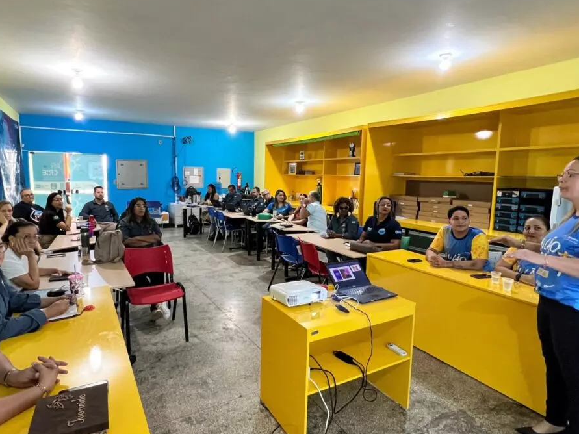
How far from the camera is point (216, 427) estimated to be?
6.76ft

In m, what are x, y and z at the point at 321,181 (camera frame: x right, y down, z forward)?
(0.70, -0.82, 7.97)

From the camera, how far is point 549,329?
1.97 m

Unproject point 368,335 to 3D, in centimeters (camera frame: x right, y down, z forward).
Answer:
(54, 83, 245)

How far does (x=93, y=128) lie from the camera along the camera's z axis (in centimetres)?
826

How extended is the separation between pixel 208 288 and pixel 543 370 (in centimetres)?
347

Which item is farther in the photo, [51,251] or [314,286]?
[51,251]

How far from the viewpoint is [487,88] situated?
15.4 feet

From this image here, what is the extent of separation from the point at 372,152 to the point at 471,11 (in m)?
3.28

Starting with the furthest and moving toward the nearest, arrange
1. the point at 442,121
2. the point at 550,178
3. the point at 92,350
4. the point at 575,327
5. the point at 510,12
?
the point at 442,121, the point at 550,178, the point at 510,12, the point at 575,327, the point at 92,350

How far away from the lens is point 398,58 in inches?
148

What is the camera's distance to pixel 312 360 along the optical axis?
217 centimetres

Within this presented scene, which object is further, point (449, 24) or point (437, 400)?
point (449, 24)

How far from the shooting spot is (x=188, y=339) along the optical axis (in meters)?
3.12

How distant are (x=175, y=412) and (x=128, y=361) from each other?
0.95 meters

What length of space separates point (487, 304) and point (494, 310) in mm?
54

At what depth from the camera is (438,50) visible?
3541mm

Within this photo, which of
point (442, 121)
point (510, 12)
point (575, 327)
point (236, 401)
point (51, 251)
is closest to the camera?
point (575, 327)

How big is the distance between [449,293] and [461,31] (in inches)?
88.0

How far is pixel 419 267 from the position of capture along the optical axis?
2989 millimetres

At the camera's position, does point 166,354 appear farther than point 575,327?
Yes

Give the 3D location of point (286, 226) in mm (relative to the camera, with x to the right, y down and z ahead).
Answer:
(-79, 158, 5842)

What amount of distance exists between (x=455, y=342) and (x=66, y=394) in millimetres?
2654
